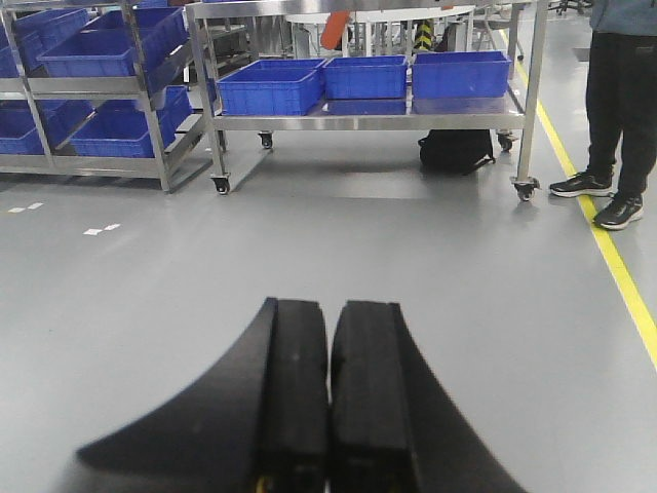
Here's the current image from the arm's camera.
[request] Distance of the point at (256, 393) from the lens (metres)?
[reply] Around 0.079 metres.
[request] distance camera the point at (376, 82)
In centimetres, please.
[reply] Around 246.2 centimetres.
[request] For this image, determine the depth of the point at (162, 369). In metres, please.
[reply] Around 1.406 metres.
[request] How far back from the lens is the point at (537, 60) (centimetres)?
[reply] Around 193.9 centimetres.
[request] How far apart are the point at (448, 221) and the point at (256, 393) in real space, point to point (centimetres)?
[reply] Around 206.6 centimetres.
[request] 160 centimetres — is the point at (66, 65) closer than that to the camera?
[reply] No.
